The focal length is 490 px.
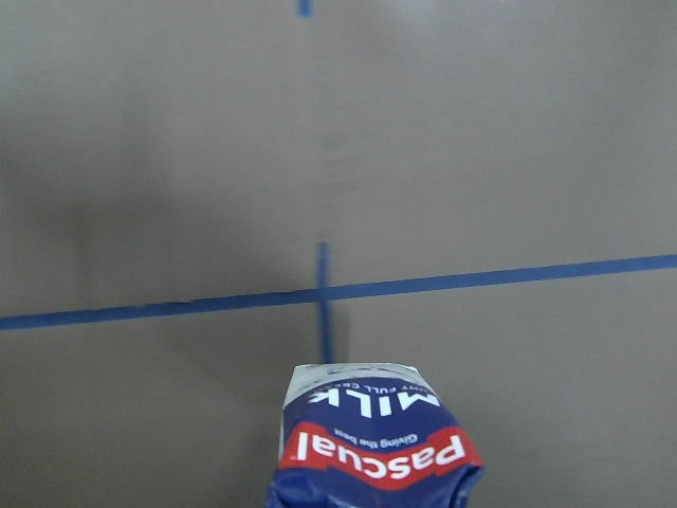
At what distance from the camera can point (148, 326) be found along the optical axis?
1.172ft

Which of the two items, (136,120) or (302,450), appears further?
(136,120)

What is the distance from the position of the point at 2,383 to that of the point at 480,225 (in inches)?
14.43

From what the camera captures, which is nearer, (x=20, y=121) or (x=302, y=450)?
(x=302, y=450)

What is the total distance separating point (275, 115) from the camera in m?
0.361

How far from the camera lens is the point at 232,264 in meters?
0.359

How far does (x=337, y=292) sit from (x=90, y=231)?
7.31 inches

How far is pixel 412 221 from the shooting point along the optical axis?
361mm

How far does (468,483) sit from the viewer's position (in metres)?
0.182

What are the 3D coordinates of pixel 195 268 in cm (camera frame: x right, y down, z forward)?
(-10.5, 0.8, 35.9)

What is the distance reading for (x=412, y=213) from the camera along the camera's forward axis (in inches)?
14.22

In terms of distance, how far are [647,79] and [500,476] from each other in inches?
12.33

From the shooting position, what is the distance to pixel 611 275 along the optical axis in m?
0.362

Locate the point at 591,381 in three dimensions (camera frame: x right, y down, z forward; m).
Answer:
(0.185, 0.091, 0.360)

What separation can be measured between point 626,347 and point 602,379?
30 mm

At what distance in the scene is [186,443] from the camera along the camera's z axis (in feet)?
1.165

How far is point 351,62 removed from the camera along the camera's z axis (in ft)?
1.190

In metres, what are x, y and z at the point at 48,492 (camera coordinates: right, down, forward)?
(-0.210, 0.170, 0.353)

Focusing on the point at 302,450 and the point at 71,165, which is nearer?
the point at 302,450

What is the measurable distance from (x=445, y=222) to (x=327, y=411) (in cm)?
19.6

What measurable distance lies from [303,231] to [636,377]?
0.268 meters
